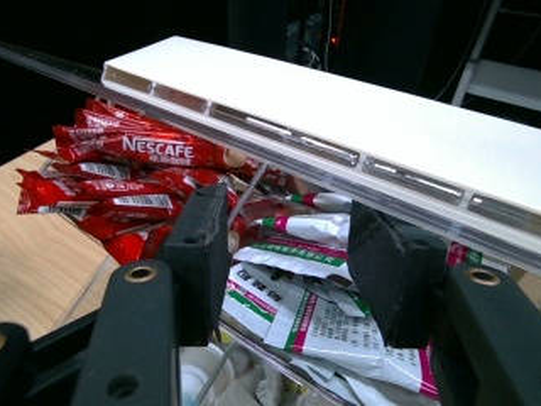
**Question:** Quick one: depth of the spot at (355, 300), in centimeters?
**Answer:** Roughly 16.6 centimeters from the viewpoint.

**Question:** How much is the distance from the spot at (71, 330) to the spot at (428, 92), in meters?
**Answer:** approx 2.015 meters

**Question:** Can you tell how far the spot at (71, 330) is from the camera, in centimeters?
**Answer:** It's 6.6 centimeters away.

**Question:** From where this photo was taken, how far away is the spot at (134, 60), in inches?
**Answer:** Its depth is about 9.2 inches.

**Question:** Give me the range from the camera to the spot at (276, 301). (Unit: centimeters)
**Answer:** 16.7 centimeters from the camera.

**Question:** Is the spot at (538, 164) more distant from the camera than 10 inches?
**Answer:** No

